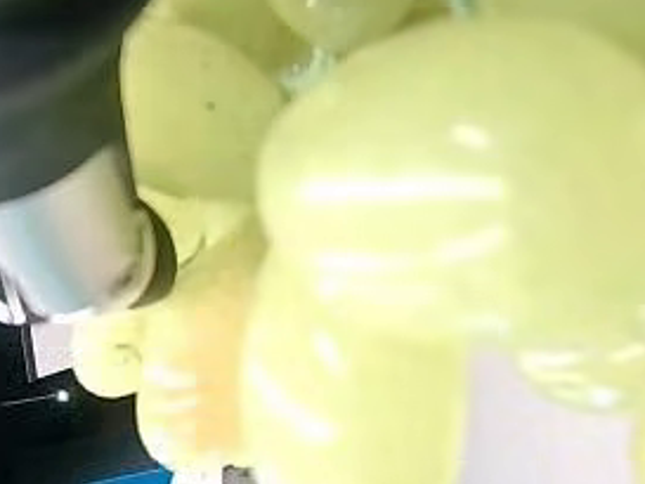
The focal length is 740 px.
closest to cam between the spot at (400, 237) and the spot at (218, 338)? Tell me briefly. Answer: Should be the spot at (400, 237).
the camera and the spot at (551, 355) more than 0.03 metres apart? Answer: yep
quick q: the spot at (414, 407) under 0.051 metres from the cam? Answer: nope
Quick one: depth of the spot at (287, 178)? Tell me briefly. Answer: Approximately 0.065 metres.
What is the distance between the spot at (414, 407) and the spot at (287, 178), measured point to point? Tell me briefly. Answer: I'd say 0.027 metres.
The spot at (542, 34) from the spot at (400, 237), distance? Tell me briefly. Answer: About 0.020 metres apart.
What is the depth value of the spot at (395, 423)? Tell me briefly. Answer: Close to 0.075 metres.
